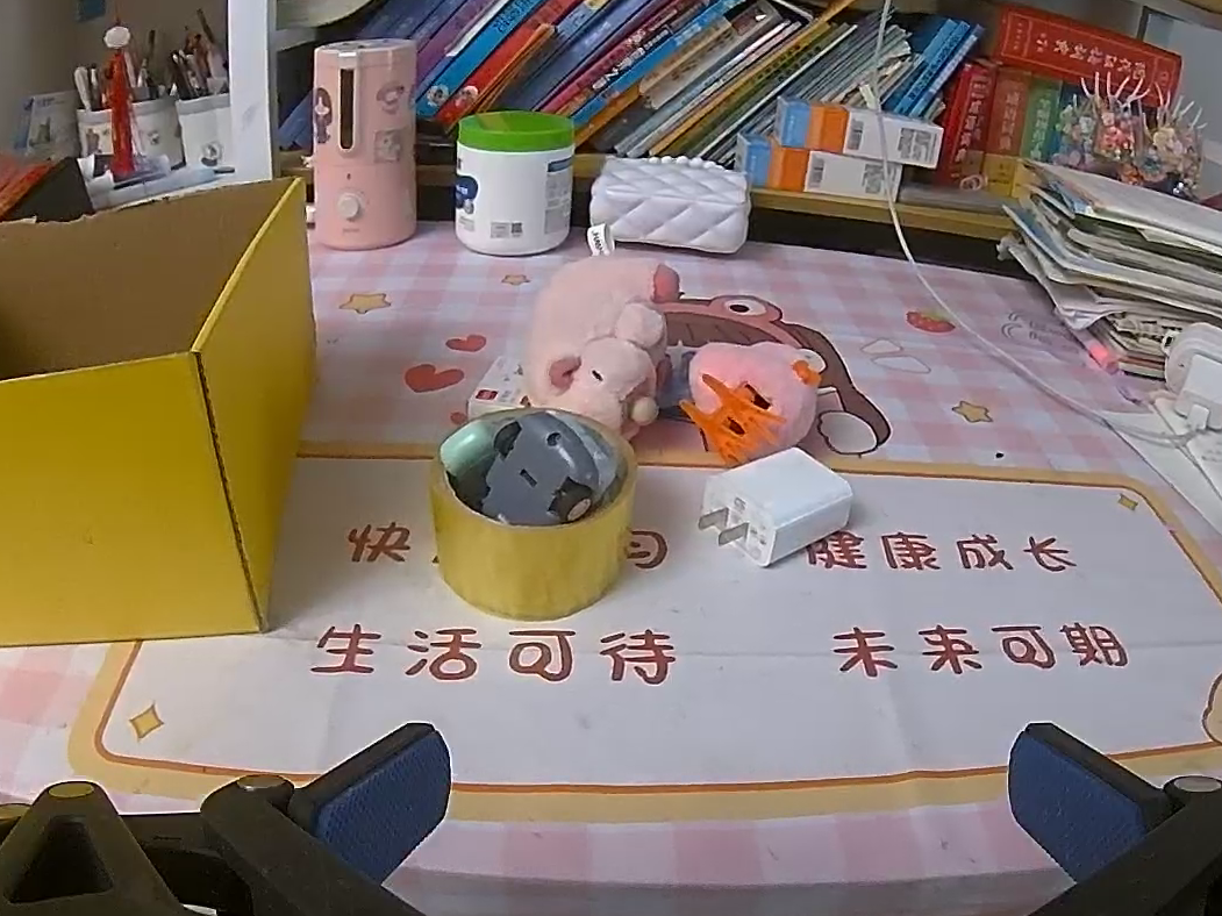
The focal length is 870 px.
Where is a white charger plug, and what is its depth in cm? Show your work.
Pixel: (777, 506)
Opposite edges: (754, 461), (796, 552)
Size in pixels = sqrt((796 - 754)^2 + (552 - 461)^2) = 100 px
Actual size ≈ 4.5 cm
Distance from the camera = focal length * actual size / size in pixels = 870 * 4.5 / 100 = 39.1 cm
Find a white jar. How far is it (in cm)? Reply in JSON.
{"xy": [513, 181], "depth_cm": 60.0}
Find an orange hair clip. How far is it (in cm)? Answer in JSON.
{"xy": [740, 415], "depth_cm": 40.6}
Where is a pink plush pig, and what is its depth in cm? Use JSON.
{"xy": [598, 351], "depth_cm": 40.6}
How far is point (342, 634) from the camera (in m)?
0.310
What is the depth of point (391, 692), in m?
0.292
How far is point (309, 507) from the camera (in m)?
0.367
